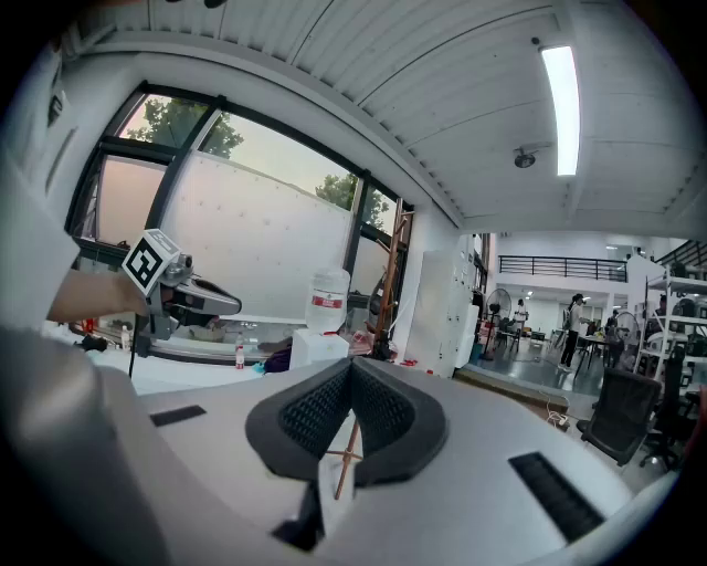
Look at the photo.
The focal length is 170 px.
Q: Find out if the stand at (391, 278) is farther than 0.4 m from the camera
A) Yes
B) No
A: A
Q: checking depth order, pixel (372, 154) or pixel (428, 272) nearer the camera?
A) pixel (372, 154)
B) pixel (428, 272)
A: A
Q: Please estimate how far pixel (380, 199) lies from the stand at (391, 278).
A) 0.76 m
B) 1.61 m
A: B
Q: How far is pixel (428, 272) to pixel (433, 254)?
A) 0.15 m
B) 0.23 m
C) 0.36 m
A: B
